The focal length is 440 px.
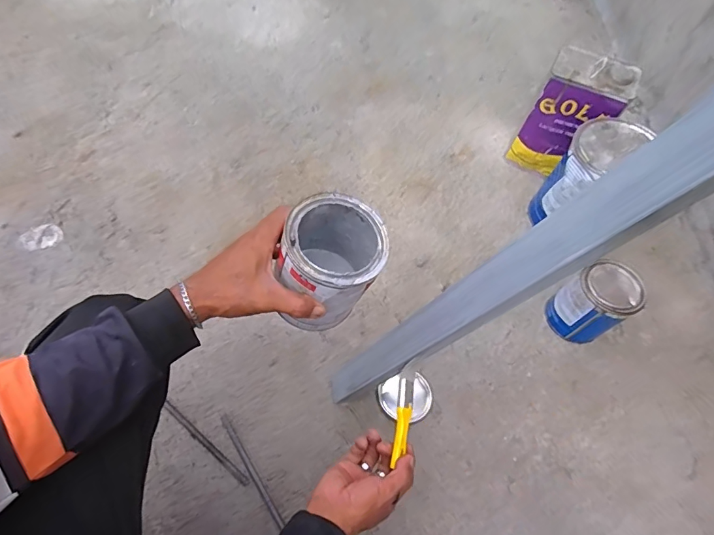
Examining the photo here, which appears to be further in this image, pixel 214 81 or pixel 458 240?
pixel 214 81

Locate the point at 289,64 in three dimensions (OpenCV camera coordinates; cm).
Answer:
(-17.7, -52.4, 113.2)

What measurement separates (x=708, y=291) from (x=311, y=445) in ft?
2.727

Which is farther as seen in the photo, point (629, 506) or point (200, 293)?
point (629, 506)

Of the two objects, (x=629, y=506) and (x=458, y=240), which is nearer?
(x=629, y=506)

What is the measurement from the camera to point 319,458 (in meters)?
0.706

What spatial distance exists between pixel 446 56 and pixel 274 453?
1.065 meters

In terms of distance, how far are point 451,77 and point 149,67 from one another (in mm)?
780

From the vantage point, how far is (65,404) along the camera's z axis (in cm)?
34.8

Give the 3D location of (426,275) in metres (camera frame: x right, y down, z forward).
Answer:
(0.137, 0.016, 0.893)

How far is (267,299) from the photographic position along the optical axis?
41.5 cm

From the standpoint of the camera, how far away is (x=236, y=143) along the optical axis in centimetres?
100.2

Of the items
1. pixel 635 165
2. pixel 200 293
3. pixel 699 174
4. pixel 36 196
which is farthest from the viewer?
pixel 36 196

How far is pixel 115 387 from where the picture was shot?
37.2 cm

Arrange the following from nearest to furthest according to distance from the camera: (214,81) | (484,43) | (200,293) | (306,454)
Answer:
1. (200,293)
2. (306,454)
3. (214,81)
4. (484,43)

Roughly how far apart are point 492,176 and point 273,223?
0.712m

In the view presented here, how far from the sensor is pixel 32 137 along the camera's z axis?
972mm

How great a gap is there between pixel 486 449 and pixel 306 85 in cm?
90.6

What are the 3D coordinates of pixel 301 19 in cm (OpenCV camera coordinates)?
(-15.6, -69.1, 122.1)

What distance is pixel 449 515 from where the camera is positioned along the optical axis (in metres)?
0.681

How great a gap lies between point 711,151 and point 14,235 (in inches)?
42.33

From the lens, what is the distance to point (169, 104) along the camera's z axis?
3.427ft

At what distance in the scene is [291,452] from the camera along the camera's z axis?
70.6 centimetres
